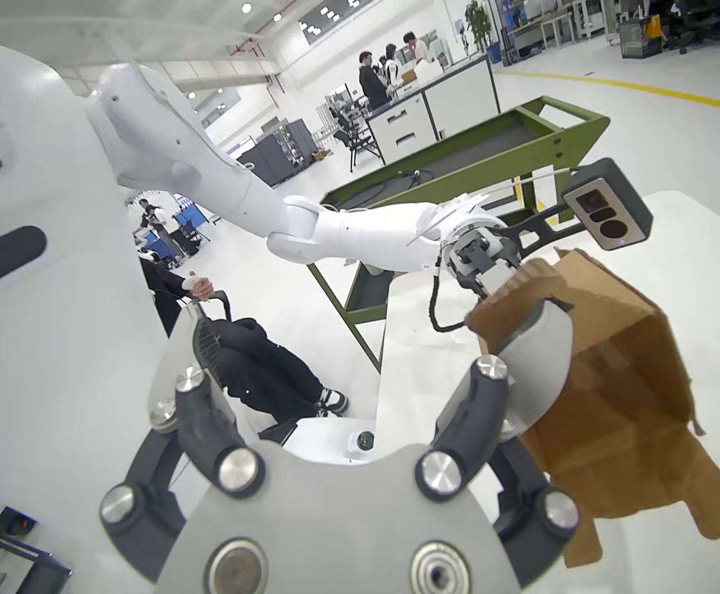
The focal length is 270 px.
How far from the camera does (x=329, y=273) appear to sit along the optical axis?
82.80 inches

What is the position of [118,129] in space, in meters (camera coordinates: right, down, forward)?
(-0.251, -0.166, 0.274)

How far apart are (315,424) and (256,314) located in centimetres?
151.4

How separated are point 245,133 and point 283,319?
485.6 centimetres

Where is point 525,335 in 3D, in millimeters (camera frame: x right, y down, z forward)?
(53, 16, 81)

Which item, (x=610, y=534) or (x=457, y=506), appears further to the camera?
(x=610, y=534)

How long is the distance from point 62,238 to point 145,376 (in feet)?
0.50

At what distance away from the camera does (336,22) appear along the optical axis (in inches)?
194.73

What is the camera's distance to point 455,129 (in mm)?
1443

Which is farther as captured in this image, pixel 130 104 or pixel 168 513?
pixel 130 104

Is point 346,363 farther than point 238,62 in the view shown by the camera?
No

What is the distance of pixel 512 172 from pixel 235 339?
38.30 inches

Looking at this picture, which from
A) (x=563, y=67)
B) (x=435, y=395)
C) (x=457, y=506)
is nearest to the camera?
(x=457, y=506)

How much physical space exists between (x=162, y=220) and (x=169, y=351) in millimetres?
4548

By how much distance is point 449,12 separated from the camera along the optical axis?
4.36m

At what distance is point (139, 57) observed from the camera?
3.86 m

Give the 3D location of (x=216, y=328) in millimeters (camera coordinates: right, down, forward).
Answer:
(-522, 172, 1032)

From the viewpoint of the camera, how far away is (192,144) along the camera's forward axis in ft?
1.09

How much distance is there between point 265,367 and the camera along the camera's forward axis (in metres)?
0.99

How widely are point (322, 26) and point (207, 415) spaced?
7.13 meters

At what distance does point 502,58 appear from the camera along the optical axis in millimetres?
4257

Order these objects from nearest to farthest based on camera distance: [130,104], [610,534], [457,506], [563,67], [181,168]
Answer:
[457,506] < [610,534] < [130,104] < [181,168] < [563,67]

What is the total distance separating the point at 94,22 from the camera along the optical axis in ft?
10.11
